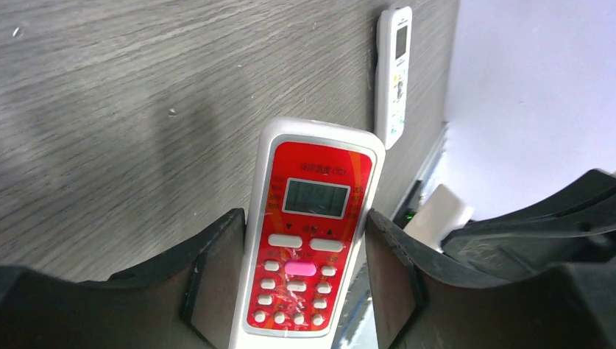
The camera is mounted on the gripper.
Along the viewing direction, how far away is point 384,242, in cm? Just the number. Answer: 10.3
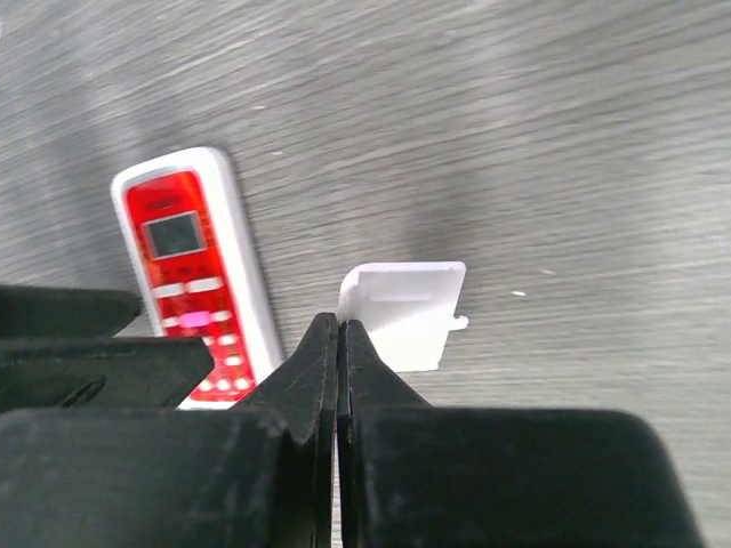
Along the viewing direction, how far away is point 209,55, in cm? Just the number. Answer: 18.8
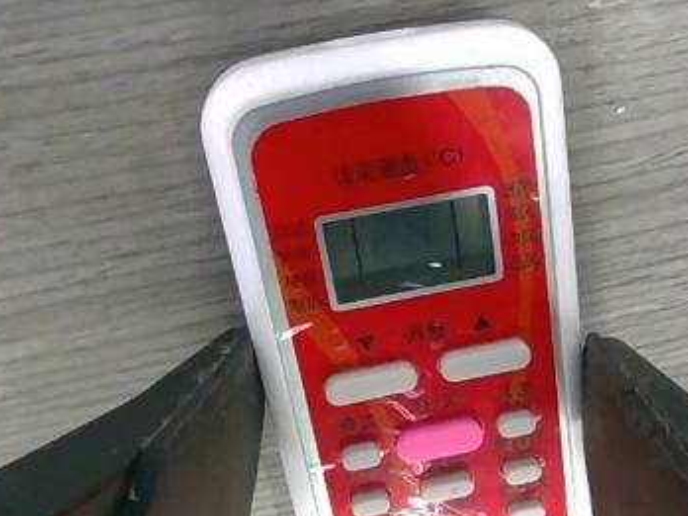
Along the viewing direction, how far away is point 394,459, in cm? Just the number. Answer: 14.4
